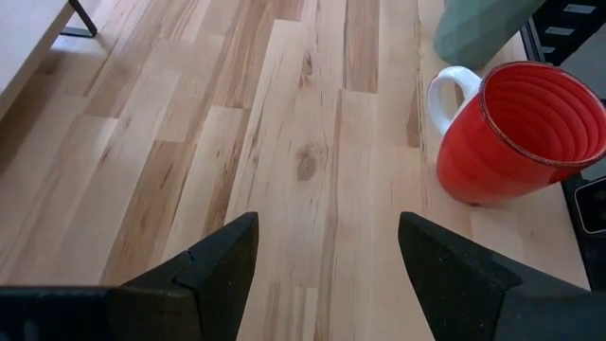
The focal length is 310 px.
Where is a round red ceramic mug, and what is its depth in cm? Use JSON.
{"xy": [525, 132], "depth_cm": 25.8}
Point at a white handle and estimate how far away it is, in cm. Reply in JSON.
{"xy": [457, 74], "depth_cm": 24.0}
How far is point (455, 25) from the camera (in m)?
0.327
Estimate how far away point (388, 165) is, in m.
0.302
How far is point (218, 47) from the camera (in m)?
0.362
